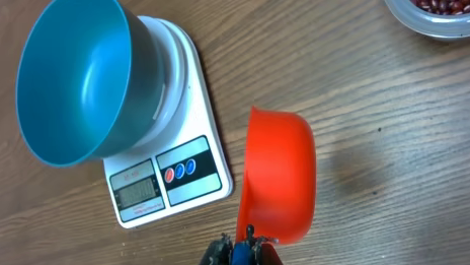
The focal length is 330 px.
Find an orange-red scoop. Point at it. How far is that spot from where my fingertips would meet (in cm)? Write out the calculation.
Where the fingertips would meet: pixel (250, 259), depth ≈ 9.5 cm
Orange-red scoop: pixel (278, 197), depth ≈ 12.8 cm
Ahead = object depth − fingertip depth = 12.8 − 9.5 = 3.3 cm
Right of the fingertips ≈ 1.0 cm
Down from the fingertips ≈ -1.2 cm
Distance = √(ahead² + right² + down²) = √(3.3² + 1.0² + (-1.2)²) = 3.7 cm
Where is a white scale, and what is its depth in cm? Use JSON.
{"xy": [167, 176], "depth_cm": 34.0}
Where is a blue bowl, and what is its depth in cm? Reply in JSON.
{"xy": [90, 74], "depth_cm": 37.0}
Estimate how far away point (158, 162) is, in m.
0.345
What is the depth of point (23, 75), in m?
0.336
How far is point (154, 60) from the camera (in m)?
0.295
